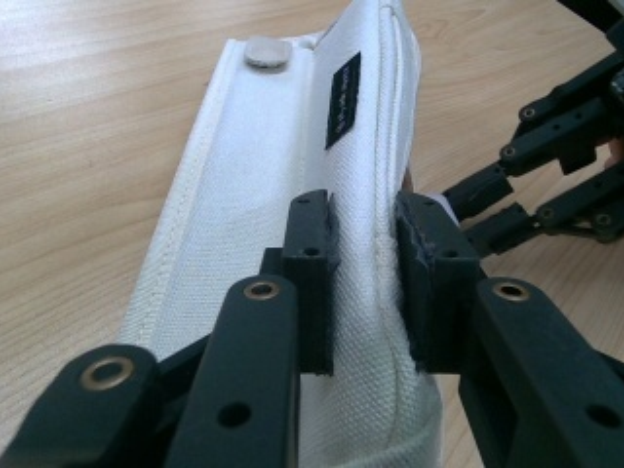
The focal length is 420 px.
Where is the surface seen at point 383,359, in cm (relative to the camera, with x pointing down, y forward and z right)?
(2.6, 8.8, 1.5)

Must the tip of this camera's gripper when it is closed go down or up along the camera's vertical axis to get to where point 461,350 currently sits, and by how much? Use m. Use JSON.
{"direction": "down", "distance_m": 0.021}

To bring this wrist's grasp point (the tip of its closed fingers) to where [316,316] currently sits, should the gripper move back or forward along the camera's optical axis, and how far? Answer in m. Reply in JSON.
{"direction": "back", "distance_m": 0.025}

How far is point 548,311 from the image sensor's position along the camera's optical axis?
6.8 cm

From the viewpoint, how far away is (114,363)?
0.062 meters

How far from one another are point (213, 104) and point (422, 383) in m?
0.188

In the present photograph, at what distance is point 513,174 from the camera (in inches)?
8.19

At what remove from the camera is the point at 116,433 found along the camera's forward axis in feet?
0.166

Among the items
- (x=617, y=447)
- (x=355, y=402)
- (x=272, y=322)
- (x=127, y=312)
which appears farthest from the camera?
(x=127, y=312)

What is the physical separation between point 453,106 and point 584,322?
170 mm

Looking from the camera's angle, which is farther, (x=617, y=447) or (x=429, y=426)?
(x=429, y=426)

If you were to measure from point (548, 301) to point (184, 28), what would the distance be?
27.9 centimetres

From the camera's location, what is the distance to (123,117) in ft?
0.725

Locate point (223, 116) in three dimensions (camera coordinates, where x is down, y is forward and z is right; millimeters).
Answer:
(-62, 223, -46)

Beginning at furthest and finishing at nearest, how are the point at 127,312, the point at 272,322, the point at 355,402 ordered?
1. the point at 127,312
2. the point at 355,402
3. the point at 272,322

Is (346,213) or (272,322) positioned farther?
(346,213)

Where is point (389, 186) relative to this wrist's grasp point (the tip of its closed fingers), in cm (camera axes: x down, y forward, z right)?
(-1.5, 0.7, 0.6)

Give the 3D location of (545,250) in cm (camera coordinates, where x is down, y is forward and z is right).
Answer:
(1.0, 24.1, 13.7)

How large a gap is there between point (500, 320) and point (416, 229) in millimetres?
31

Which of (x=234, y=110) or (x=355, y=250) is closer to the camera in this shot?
(x=355, y=250)

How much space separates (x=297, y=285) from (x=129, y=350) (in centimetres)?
3.2

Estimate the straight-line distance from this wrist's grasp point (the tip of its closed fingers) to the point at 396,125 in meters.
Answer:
0.044

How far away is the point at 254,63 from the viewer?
244 mm

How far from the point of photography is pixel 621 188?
167mm

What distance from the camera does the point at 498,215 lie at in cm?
19.8

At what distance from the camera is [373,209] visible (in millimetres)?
110

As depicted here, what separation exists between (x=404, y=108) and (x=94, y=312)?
0.448 ft
